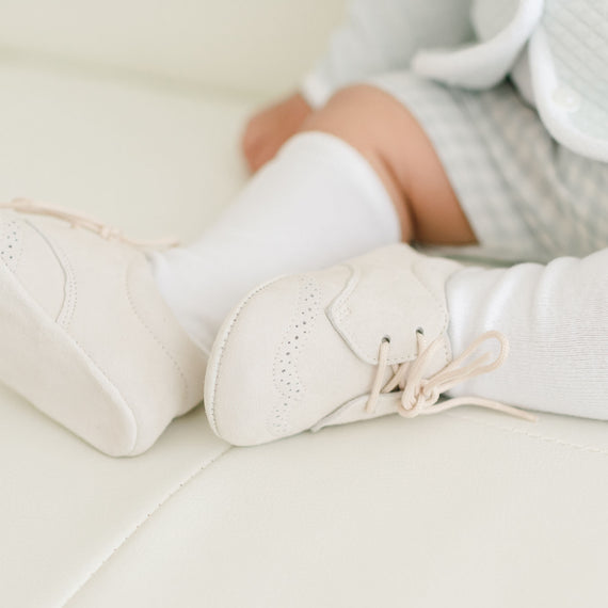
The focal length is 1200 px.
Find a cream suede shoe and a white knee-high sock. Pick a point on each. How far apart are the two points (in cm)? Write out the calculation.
Cream suede shoe: pixel (339, 350), depth ≈ 38.6 cm
White knee-high sock: pixel (278, 230), depth ≈ 44.4 cm
Offset in the image plane ≈ 4.7 cm
Depth offset = 44.4 − 38.6 = 5.8 cm
Total distance = √(offset in the image plane² + depth offset²) = √(4.7² + 5.8²) = 7.5 cm
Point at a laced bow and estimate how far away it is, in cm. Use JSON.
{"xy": [442, 380], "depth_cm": 39.1}
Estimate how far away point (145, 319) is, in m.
0.397
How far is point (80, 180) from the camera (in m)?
0.528
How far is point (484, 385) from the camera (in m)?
0.401
